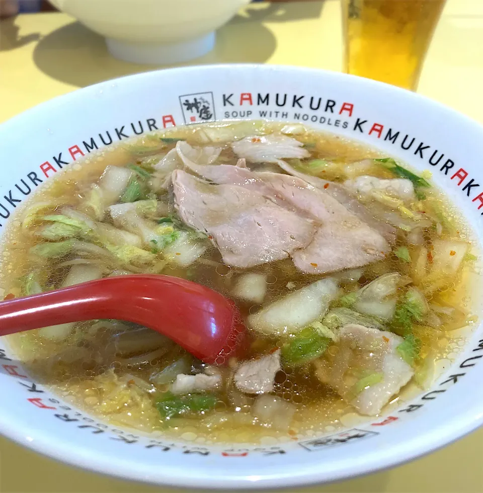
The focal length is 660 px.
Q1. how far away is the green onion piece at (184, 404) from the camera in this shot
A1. 25.6 centimeters.

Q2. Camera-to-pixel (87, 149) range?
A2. 37.6 centimeters.

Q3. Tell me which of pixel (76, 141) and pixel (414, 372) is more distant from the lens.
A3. Pixel (76, 141).

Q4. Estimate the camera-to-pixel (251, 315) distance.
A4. 28.7 centimeters.

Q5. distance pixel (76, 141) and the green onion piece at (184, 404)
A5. 18.0 centimeters.

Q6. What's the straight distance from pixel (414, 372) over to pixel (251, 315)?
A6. 7.2 centimeters.

